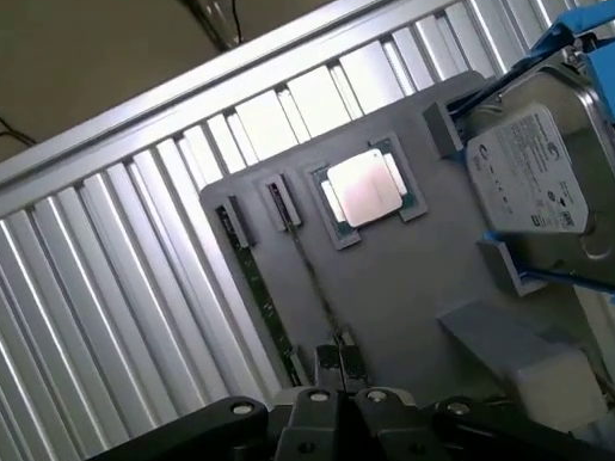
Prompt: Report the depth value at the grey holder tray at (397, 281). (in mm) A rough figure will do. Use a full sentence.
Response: From the lens, the grey holder tray at (397, 281) is about 316 millimeters away.

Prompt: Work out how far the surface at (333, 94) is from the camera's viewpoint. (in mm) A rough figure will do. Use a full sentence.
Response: In camera coordinates, the surface at (333, 94) has a depth of 321 millimeters.

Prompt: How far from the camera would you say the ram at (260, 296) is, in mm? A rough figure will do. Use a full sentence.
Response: The picture puts the ram at (260, 296) at a depth of 303 millimeters.

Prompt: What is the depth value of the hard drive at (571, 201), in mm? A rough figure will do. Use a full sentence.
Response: Along the camera's viewing axis, the hard drive at (571, 201) is 202 millimeters out.

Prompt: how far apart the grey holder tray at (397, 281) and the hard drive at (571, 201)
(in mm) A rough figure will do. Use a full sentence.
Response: The distance of the grey holder tray at (397, 281) from the hard drive at (571, 201) is about 134 millimeters.

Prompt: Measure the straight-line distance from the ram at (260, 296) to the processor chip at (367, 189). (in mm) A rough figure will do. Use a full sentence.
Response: A string stretched from the ram at (260, 296) to the processor chip at (367, 189) would measure 97 millimeters.

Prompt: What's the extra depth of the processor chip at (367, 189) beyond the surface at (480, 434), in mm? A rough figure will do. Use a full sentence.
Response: The extra depth of the processor chip at (367, 189) over the surface at (480, 434) is 205 millimeters.

